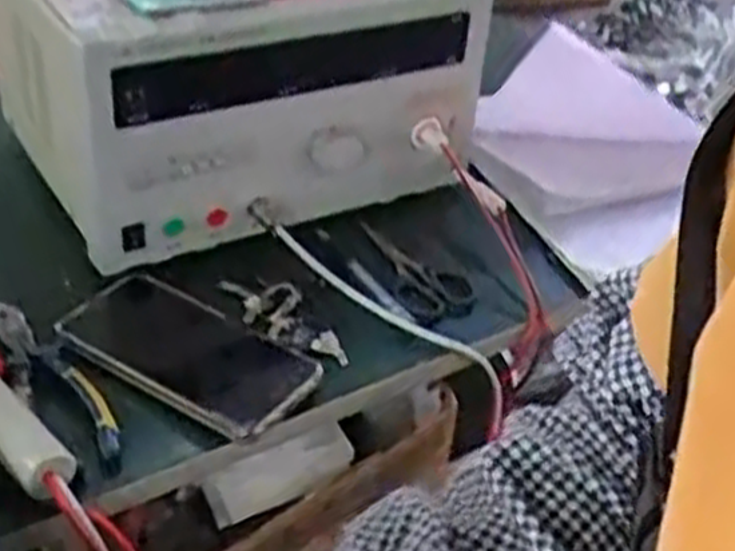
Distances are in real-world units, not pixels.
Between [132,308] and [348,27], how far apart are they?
25.4cm

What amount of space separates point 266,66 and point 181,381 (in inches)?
9.71

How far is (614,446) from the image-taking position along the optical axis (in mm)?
369

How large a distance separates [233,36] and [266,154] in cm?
8.6

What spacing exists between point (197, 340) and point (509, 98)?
33.9 centimetres

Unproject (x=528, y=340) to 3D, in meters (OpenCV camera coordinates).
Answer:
(0.115, 0.046, 0.746)

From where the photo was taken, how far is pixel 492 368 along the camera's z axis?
72.9cm

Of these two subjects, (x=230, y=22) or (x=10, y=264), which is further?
(x=10, y=264)

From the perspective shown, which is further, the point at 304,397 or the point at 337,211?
the point at 337,211

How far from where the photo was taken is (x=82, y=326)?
0.71 metres

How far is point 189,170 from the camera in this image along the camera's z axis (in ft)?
2.34

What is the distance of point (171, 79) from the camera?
2.202 ft

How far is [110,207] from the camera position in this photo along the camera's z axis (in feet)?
2.29

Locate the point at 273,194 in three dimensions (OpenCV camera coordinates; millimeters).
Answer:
(-68, -58, 745)

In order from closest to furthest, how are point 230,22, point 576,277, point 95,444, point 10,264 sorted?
1. point 95,444
2. point 230,22
3. point 576,277
4. point 10,264

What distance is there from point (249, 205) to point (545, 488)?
1.432 ft

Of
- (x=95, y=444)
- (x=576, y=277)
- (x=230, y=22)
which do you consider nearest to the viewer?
(x=95, y=444)

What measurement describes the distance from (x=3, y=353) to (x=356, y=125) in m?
0.30

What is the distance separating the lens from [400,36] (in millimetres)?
774

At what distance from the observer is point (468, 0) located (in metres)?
0.78

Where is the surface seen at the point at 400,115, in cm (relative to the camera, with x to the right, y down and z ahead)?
(2.5, -12.3, 79.8)

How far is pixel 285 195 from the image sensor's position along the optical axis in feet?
2.46

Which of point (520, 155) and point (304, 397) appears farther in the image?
point (520, 155)
